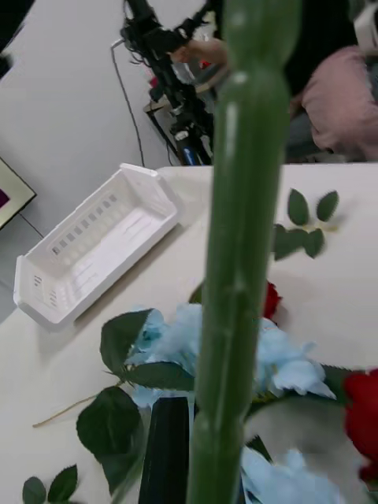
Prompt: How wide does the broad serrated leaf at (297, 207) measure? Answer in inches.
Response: About 1.1 in.

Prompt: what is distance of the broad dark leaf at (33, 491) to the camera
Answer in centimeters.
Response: About 37.7 cm.

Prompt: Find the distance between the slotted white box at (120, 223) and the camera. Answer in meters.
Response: About 0.833 m.

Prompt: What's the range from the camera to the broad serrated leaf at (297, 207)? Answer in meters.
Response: About 0.444 m.

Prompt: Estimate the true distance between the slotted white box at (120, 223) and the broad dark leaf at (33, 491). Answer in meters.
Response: About 0.589 m.

